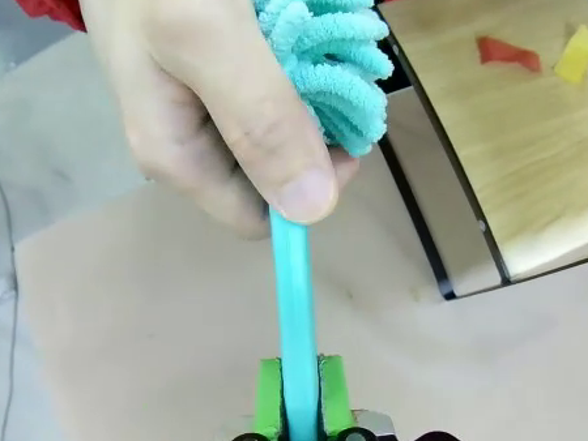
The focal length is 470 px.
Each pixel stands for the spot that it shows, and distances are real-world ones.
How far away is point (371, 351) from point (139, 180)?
46.73 inches

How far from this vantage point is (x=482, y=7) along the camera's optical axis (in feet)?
0.956

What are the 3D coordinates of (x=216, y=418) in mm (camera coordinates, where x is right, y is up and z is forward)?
(-70, -179, 400)

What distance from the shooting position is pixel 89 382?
1.362 ft

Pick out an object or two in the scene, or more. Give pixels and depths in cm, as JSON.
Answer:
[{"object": "thin teal handle", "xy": [294, 294], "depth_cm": 12.2}]

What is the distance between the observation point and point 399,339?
0.404 m

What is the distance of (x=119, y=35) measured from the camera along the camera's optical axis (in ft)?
0.397

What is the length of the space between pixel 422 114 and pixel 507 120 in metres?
0.184

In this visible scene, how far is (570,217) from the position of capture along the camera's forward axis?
0.256m

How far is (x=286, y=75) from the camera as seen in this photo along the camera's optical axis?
12.3cm

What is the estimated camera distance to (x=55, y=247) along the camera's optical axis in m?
0.450

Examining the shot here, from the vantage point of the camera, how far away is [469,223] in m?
0.423

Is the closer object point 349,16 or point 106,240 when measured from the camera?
point 349,16

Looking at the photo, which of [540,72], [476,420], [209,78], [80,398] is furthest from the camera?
[80,398]

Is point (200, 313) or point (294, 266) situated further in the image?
point (200, 313)

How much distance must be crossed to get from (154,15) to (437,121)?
0.209m

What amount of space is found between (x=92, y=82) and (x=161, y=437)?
146.3 cm

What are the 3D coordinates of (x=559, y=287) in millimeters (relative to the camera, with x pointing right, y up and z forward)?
(255, -60, 401)
